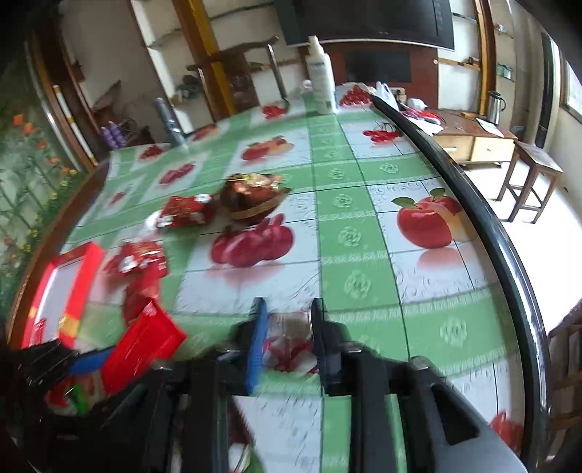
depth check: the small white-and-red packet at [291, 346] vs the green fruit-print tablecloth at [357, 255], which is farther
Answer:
the green fruit-print tablecloth
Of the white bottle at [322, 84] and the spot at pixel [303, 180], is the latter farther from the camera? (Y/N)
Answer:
N
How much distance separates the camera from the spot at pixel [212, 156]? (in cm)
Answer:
38.2cm
